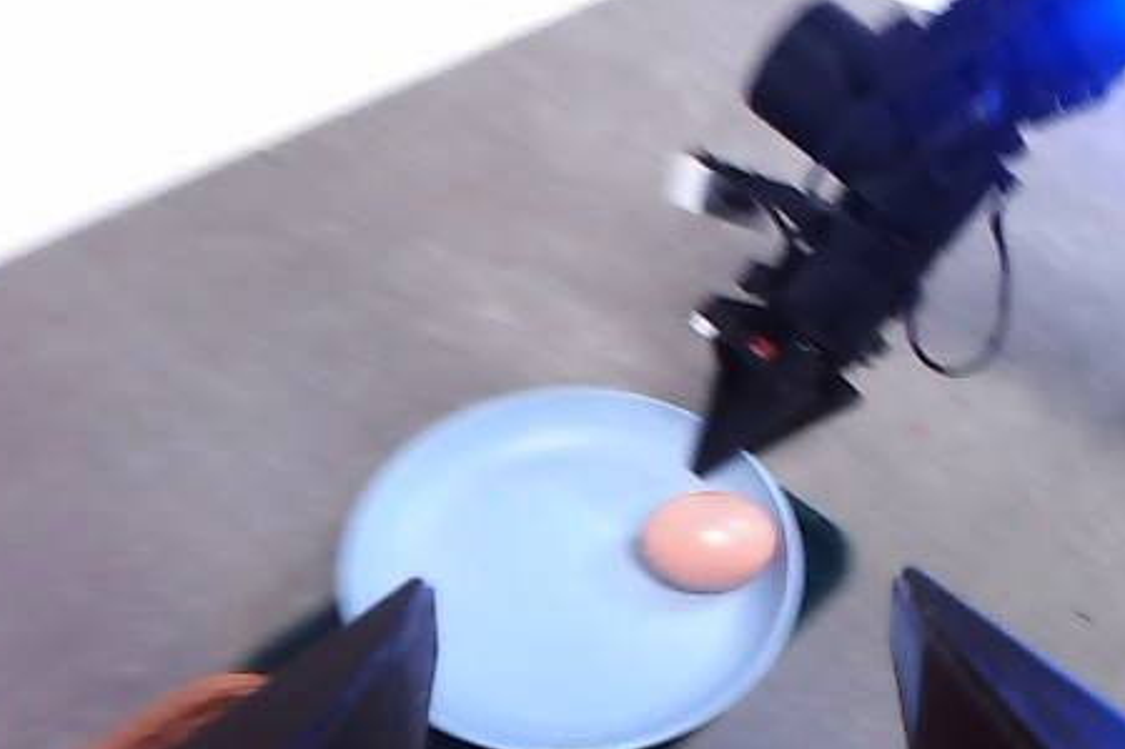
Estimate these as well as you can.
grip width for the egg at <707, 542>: 6.8cm
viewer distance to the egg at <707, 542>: 54.9cm
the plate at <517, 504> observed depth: 60.0cm
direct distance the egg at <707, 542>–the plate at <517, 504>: 11.2cm
